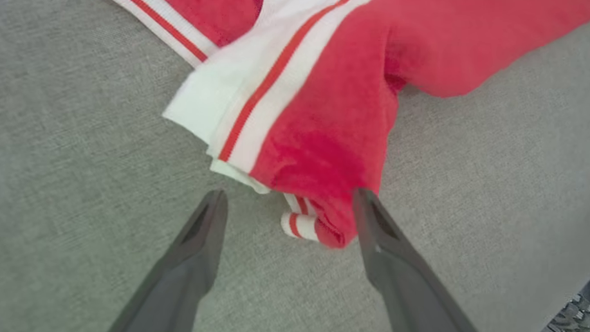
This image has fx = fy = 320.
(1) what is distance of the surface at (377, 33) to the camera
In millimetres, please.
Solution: That's 129 millimetres.
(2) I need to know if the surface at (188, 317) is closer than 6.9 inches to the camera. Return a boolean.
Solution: true
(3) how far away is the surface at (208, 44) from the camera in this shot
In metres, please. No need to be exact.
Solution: It's roughly 0.14 metres from the lens.
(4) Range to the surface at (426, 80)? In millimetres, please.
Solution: Somewhere near 160 millimetres.
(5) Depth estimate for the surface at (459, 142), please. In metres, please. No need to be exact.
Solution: Approximately 0.18 metres.
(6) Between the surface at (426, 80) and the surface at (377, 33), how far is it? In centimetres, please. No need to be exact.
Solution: Approximately 5 centimetres.
